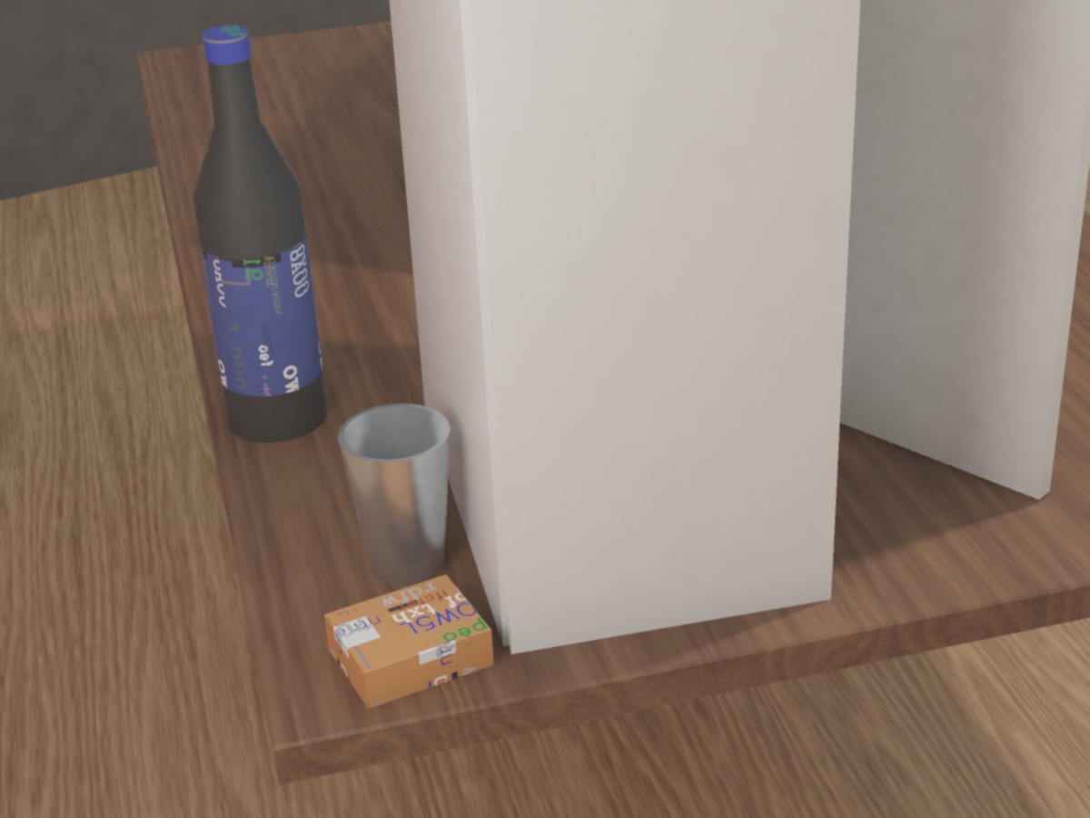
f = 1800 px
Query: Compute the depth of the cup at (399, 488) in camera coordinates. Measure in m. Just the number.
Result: 1.122
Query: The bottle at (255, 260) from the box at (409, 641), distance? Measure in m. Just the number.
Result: 0.326
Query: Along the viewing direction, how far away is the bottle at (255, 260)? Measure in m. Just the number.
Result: 1.255
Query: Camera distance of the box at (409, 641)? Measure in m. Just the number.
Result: 1.073
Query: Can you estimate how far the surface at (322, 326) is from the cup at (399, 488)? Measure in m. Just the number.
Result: 0.394
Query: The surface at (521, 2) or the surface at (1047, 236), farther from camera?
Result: surface at (1047, 236)
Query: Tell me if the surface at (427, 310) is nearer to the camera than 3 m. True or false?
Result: True
